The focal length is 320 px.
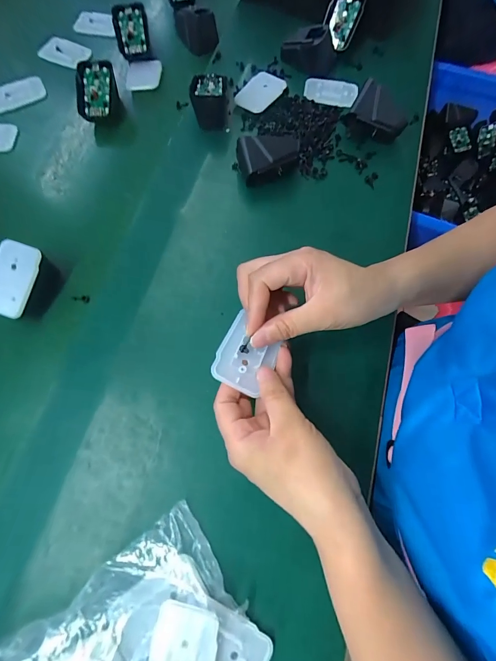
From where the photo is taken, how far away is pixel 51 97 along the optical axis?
1.397ft

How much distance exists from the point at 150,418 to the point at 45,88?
45.8cm

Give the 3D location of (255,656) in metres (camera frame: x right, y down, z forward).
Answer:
(0.006, 0.233, 0.231)

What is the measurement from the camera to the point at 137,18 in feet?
1.41

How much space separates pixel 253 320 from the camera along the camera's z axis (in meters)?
0.24

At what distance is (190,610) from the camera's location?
9.42 inches

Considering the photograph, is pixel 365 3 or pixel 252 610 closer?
pixel 252 610

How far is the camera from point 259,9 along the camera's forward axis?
1.492 ft

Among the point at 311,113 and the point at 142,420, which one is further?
the point at 311,113

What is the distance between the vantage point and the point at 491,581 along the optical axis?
149mm

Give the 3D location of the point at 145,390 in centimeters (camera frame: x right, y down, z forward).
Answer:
(-9.7, 5.7, 30.6)

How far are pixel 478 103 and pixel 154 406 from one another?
0.83 m

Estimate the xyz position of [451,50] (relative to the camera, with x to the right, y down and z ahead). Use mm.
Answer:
(517, -710, 819)

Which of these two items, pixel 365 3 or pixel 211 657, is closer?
pixel 211 657

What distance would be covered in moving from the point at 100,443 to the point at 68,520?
62 mm

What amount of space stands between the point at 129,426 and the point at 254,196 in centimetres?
28.0

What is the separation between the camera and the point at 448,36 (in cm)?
79.1

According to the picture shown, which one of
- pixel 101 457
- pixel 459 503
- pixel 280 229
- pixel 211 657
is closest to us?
pixel 459 503

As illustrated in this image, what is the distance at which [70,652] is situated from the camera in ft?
0.67

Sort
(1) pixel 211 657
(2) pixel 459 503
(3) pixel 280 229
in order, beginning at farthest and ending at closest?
(3) pixel 280 229
(1) pixel 211 657
(2) pixel 459 503

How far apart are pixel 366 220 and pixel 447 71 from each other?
0.53 metres

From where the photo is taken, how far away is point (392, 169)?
1.283ft

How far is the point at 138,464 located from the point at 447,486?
9.03 inches
